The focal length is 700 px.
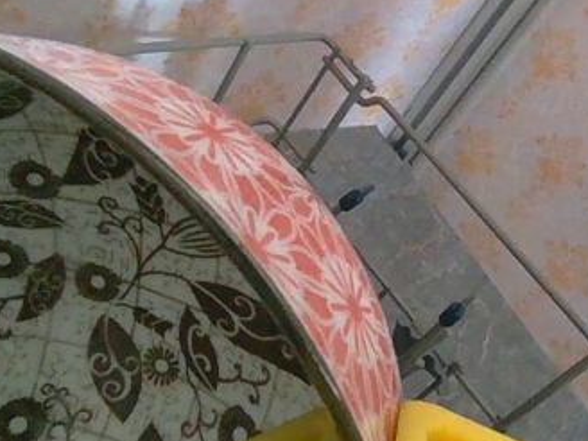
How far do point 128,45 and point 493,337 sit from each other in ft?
1.139

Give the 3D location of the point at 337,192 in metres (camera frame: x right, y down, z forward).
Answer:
(0.037, -0.023, 0.581)

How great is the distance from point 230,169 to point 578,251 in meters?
0.581

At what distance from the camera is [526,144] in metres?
0.620

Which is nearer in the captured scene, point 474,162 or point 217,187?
point 217,187

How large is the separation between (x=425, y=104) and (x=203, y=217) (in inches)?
24.68

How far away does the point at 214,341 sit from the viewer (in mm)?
126

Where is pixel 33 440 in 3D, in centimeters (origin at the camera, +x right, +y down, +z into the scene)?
(-4.9, 4.1, 14.3)

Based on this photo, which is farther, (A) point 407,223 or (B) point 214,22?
(A) point 407,223

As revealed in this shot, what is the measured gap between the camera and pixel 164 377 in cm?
13.4

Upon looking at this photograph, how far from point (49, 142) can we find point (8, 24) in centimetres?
31.4

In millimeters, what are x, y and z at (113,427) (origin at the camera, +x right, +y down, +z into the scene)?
(-33, 38, 139)

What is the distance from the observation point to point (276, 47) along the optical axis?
0.519m

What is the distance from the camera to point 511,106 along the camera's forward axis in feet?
2.052

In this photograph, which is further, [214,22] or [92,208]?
[214,22]

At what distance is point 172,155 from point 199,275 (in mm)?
55

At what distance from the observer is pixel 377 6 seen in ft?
1.756

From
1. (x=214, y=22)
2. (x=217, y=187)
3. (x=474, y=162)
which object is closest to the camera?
(x=217, y=187)

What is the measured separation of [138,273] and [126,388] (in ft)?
0.075

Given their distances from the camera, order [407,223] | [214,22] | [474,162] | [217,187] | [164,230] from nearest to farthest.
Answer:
1. [217,187]
2. [164,230]
3. [214,22]
4. [407,223]
5. [474,162]

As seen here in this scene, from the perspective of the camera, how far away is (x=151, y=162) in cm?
6.9

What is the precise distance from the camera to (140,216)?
124mm

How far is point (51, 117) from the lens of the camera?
4.49 inches
